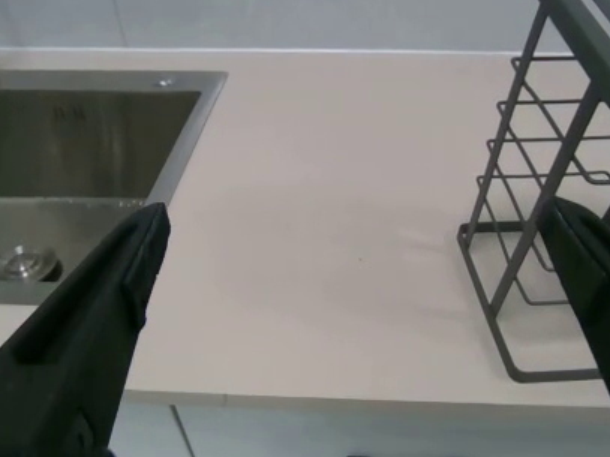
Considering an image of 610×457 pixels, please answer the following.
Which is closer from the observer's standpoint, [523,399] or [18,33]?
[523,399]

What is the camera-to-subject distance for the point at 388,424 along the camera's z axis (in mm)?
336

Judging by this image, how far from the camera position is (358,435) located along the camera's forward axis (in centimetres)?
34.6

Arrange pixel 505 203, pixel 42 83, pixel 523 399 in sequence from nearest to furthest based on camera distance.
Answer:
1. pixel 523 399
2. pixel 505 203
3. pixel 42 83

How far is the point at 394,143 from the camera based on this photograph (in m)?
0.514

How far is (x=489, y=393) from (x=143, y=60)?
62.0cm

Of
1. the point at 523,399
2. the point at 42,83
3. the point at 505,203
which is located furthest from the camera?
the point at 42,83

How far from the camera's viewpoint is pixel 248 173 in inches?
18.69

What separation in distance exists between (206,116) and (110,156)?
18.4cm

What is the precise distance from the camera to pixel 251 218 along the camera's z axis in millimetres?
423

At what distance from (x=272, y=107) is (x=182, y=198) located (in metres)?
0.186

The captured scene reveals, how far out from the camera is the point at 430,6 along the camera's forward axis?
662mm

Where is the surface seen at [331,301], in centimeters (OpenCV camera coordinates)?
(1.9, 5.4, 35.2)

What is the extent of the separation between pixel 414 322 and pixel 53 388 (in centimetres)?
29.6

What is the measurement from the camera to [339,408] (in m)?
0.310

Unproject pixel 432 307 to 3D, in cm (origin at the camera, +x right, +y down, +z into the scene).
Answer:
(9.3, 5.9, 35.4)

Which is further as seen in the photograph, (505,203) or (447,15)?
(447,15)

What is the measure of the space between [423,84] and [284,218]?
30.5cm

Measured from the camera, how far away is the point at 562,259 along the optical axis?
0.118 meters

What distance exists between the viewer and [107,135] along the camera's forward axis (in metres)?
0.652

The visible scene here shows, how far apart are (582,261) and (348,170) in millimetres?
378

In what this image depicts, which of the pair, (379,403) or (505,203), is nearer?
(379,403)

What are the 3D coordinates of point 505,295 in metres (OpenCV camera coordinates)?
(0.136, 0.046, 0.327)
